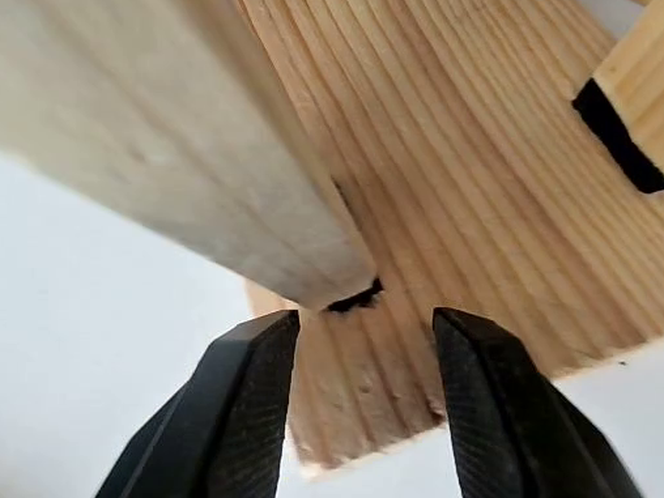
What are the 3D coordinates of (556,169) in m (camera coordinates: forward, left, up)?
(0.129, -0.073, 0.026)

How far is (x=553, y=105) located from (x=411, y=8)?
7.4 centimetres

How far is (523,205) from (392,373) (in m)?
0.07

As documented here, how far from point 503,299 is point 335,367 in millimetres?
51

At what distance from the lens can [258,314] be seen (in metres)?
0.12

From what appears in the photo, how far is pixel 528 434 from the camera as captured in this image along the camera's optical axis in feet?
0.18

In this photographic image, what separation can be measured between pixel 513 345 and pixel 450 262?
0.05 m

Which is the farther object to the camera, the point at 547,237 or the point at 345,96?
the point at 345,96

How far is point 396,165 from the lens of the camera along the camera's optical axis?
134mm

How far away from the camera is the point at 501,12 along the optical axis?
0.563ft

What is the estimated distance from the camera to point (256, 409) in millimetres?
67

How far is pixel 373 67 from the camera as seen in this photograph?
0.16 meters

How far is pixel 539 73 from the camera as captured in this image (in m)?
0.15

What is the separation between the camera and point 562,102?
0.466 ft

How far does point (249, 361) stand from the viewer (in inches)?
2.65

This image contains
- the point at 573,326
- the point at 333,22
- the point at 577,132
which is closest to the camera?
the point at 573,326

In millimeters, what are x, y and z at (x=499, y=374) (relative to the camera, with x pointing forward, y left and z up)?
(63, -28, -21)

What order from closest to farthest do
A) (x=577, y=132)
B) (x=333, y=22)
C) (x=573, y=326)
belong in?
(x=573, y=326)
(x=577, y=132)
(x=333, y=22)

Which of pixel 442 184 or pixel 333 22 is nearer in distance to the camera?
pixel 442 184

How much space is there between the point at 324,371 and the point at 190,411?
5.1 centimetres

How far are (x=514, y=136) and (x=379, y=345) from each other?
85 millimetres

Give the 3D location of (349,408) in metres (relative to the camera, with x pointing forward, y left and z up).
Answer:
(0.099, -0.005, -0.042)

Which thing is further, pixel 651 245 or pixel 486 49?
pixel 486 49
